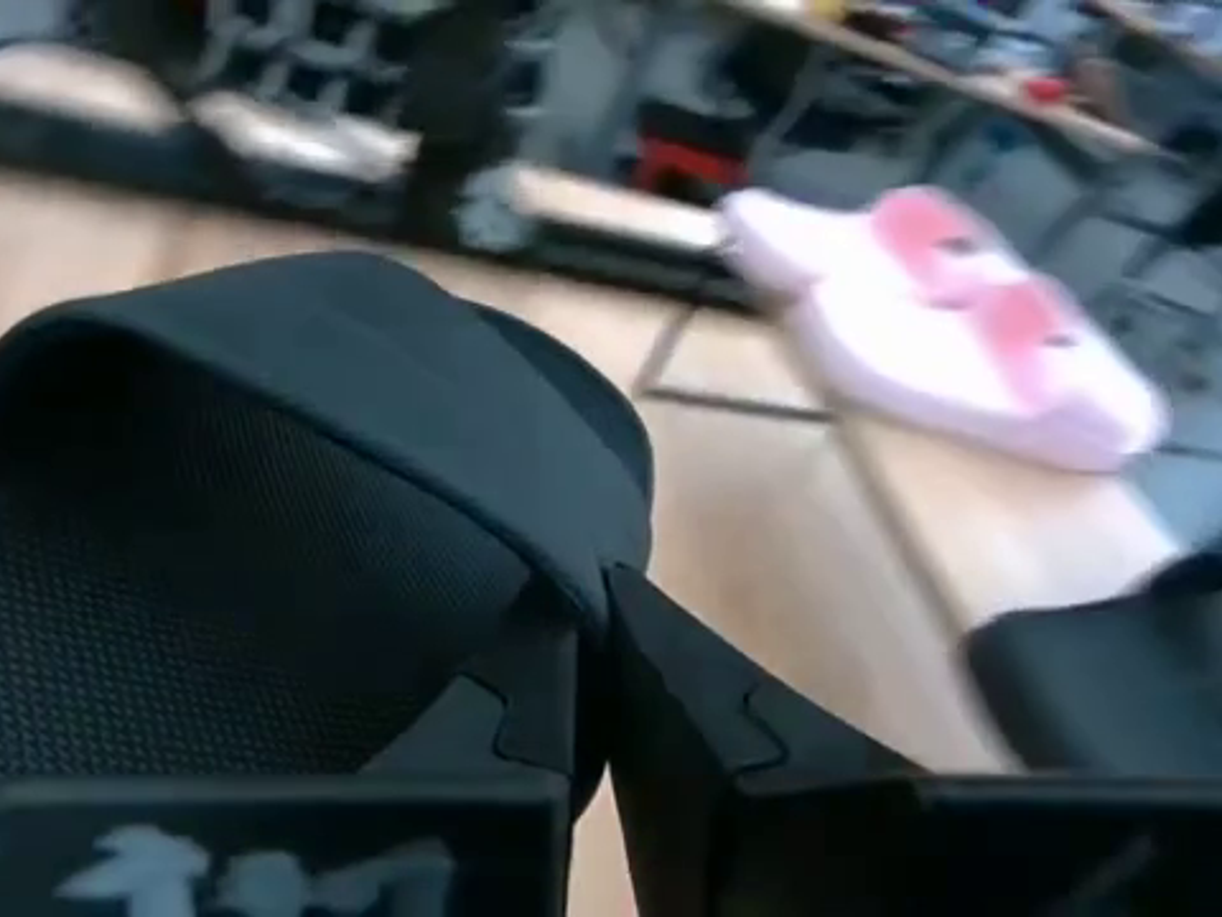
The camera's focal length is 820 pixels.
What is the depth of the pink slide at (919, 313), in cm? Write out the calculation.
True size ≈ 24.2 cm
Endpoints: (784, 199), (1105, 470)
Size in pixels = √((1105 − 784)² + (470 − 199)²) = 420 px
Distance = focal length × true size ÷ size in pixels = 820 × 24.2 ÷ 420 = 47.2 cm
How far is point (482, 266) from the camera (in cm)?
67.8
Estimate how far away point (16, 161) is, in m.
0.564
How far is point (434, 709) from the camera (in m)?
0.067
